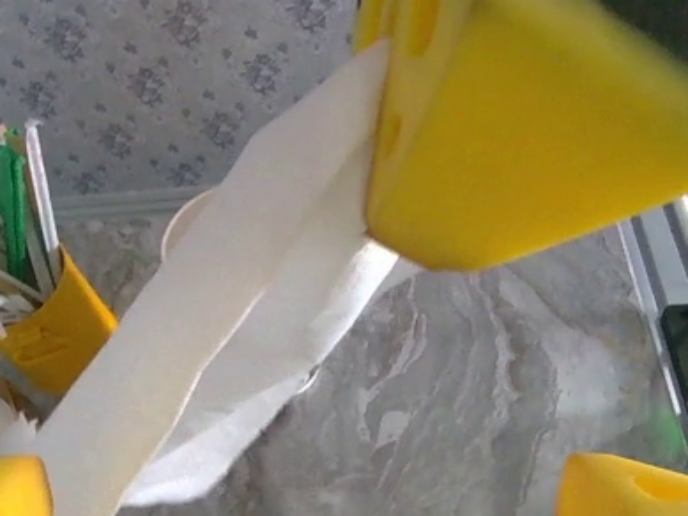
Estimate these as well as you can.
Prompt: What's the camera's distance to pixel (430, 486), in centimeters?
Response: ~50.8 cm

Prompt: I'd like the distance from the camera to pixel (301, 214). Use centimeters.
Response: ~8.4 cm

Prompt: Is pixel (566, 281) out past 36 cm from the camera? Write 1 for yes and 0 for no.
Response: 1

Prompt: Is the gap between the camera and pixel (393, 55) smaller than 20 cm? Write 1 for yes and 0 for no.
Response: 1

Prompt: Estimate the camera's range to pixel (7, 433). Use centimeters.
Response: ~52.7 cm

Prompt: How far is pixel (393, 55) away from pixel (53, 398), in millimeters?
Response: ~579 mm

